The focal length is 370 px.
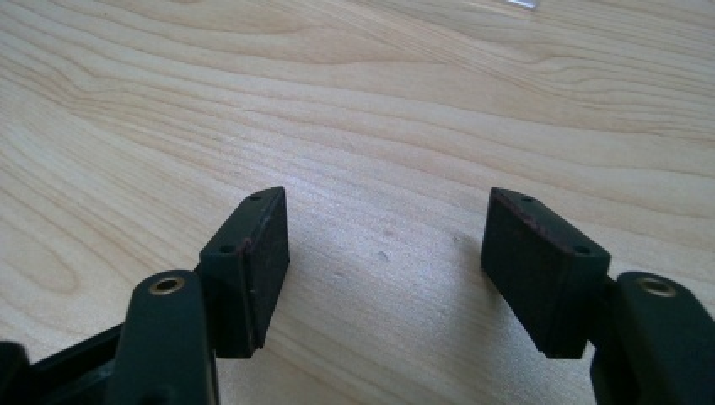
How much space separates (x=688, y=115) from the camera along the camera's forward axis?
0.453 feet

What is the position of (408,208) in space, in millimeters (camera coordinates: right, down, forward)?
(17, 2, 119)

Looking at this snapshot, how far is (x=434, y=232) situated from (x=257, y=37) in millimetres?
114

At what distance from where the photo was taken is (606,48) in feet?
0.51

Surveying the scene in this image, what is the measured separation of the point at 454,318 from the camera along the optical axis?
10.2 cm

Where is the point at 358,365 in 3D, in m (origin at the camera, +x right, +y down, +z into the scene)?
(0.000, 0.043, 0.097)

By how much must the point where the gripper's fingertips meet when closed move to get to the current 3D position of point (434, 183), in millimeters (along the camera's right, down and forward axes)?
(17, -13, 11)

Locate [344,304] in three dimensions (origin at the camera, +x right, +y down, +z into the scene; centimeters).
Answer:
(-0.3, 2.9, 10.5)

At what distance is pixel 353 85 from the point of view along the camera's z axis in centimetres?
14.5

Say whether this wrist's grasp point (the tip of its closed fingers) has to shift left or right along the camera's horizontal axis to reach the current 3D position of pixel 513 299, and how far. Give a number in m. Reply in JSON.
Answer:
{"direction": "right", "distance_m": 0.026}

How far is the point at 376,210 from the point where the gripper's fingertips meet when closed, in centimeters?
0.8

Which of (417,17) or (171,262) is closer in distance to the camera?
(171,262)

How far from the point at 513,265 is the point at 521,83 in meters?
0.09

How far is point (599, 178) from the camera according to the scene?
0.12 m

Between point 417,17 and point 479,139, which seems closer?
point 479,139

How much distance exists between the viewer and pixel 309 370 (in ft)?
0.32

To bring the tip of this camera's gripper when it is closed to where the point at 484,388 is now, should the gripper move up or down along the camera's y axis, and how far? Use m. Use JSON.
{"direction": "down", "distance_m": 0.041}

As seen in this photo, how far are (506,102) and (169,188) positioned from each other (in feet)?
0.42

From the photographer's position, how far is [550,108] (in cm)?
14.0

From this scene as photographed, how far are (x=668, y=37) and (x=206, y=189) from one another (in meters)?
0.20

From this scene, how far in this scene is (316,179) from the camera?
12.5 centimetres

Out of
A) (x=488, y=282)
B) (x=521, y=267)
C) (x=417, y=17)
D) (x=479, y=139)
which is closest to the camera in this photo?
(x=521, y=267)

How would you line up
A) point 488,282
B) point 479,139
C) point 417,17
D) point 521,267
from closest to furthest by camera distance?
point 521,267
point 488,282
point 479,139
point 417,17

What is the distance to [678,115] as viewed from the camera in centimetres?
13.8

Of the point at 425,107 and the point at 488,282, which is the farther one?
the point at 425,107

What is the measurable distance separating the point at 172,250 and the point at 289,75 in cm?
8.1

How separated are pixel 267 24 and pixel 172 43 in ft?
0.14
